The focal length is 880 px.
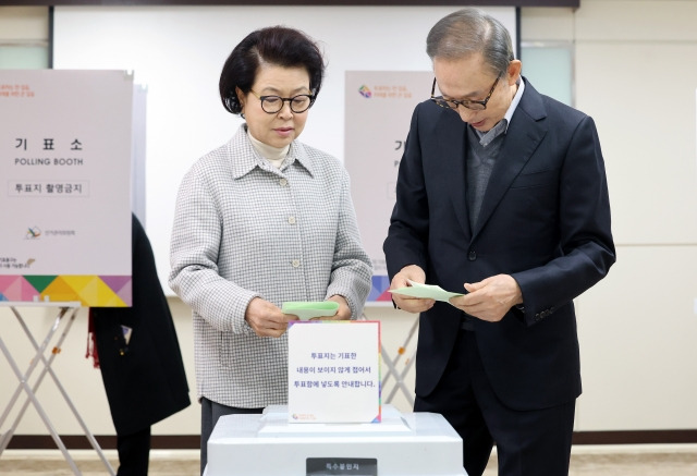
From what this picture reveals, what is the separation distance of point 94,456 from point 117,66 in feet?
7.45

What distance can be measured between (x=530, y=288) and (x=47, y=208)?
98.9 inches

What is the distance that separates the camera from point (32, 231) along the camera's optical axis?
367cm

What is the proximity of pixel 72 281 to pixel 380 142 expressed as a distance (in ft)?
4.99

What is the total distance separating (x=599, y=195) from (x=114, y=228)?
234cm

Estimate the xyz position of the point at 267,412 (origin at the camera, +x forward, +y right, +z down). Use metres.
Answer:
(1.82, -0.17, 0.36)

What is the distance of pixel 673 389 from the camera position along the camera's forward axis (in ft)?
17.3

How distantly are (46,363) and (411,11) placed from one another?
279 cm

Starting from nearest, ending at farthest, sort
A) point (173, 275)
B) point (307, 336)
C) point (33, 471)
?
point (307, 336), point (173, 275), point (33, 471)

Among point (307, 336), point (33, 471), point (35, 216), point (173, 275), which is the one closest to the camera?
point (307, 336)

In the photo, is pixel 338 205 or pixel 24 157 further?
pixel 24 157

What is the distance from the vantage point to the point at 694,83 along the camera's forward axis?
526cm

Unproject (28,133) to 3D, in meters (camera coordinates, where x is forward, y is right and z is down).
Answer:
(3.70, -1.35, -0.44)

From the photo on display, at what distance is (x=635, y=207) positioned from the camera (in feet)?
17.2

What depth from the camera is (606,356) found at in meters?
5.23

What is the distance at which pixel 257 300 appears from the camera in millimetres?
1939

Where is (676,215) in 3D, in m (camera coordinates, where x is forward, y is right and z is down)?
(5.25, 1.97, -0.14)

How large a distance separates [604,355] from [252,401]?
361 centimetres

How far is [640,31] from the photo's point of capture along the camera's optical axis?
17.1 ft

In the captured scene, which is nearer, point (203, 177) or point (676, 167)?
point (203, 177)

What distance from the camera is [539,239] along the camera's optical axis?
192 centimetres

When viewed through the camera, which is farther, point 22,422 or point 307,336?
point 22,422

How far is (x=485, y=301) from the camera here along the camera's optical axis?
5.71ft
